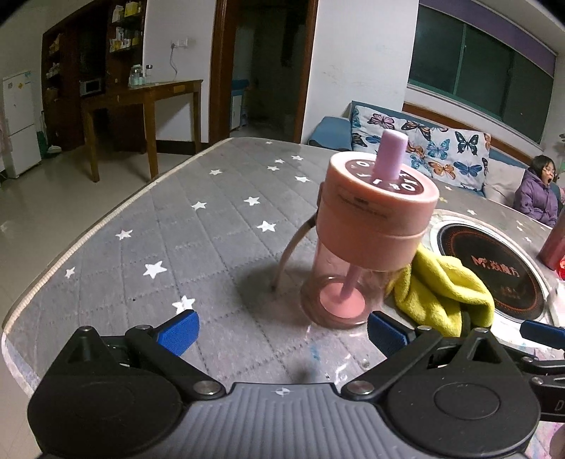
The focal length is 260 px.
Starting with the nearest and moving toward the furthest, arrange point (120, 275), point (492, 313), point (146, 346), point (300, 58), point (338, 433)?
point (338, 433) < point (146, 346) < point (492, 313) < point (120, 275) < point (300, 58)

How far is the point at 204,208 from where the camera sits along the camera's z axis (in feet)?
1.160

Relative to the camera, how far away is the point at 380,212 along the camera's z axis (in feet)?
0.480

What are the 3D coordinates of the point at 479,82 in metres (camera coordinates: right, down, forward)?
(2.107, -1.821, 1.799)

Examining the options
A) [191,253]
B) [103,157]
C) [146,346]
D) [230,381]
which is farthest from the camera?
[103,157]

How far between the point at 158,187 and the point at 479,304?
18.81 inches

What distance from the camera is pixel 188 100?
81.65 inches

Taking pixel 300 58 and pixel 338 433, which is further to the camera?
pixel 300 58

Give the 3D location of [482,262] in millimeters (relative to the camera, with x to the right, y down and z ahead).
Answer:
(318, 19, 335)

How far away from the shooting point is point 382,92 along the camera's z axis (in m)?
1.724

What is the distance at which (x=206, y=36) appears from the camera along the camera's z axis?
1.674 meters

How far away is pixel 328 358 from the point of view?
198mm

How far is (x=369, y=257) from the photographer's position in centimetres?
16.6

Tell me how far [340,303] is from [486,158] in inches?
86.20

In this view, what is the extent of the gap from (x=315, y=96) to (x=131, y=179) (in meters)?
1.681

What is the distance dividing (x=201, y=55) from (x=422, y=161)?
6.843 feet

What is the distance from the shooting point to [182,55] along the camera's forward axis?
5.932 feet

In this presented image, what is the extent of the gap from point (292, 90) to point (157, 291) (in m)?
4.177

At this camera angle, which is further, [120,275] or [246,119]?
[246,119]

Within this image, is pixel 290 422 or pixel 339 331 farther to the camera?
pixel 339 331

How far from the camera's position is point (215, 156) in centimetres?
52.6

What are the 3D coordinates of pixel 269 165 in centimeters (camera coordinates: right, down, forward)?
(-3.2, -17.2, 51.1)

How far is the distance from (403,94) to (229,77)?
158.2 centimetres
